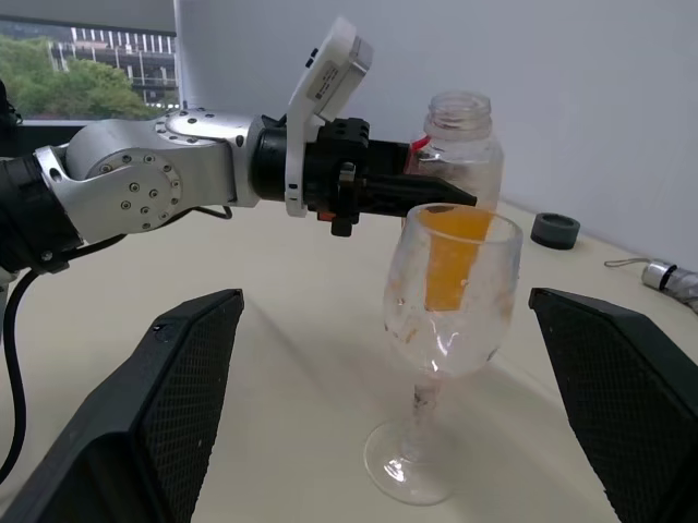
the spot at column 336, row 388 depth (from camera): 34.4 cm.
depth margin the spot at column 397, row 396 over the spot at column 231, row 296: 24.5 cm.
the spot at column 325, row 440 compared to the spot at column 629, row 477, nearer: The spot at column 629, row 477.
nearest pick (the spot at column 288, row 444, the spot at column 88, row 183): The spot at column 88, row 183.
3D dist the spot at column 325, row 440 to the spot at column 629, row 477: 25.3 cm.
